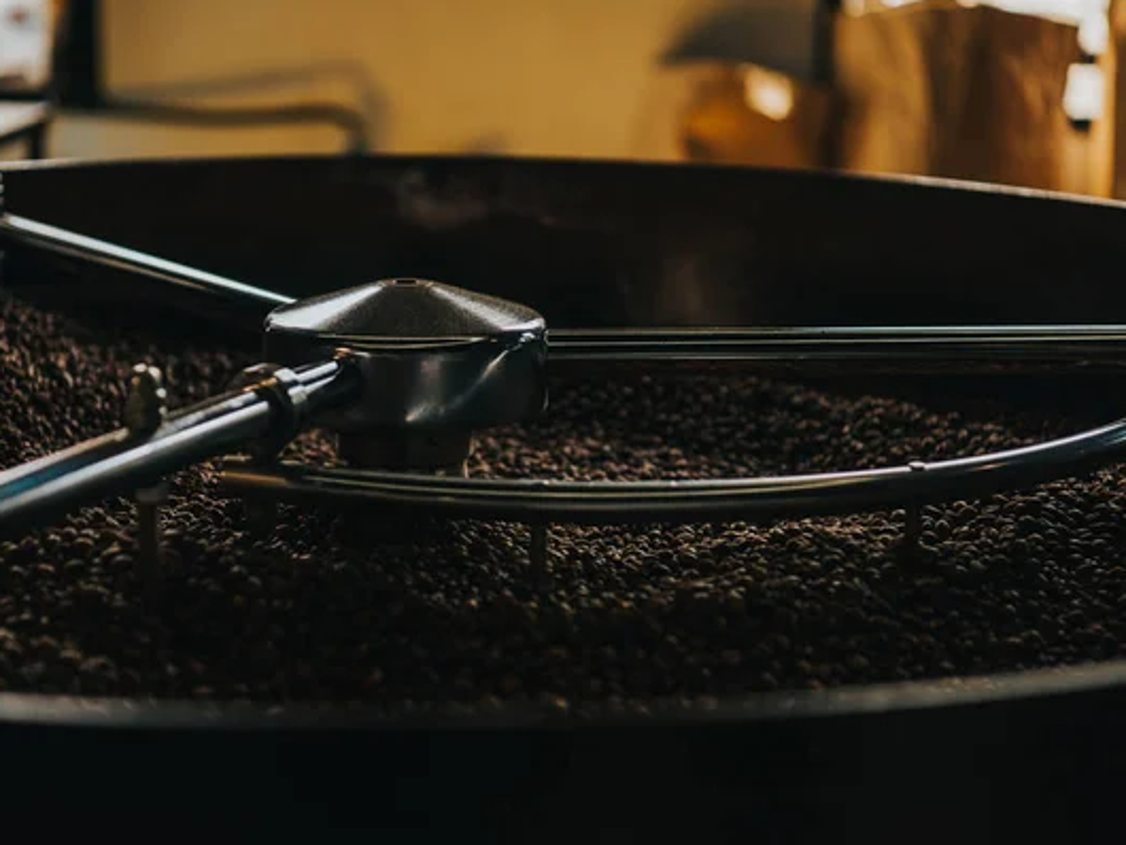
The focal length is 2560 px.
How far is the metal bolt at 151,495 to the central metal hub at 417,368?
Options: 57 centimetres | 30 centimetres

30 centimetres

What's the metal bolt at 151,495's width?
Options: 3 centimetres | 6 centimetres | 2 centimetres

2 centimetres

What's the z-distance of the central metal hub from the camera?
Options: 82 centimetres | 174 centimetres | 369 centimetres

174 centimetres

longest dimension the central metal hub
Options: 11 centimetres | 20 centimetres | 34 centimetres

20 centimetres

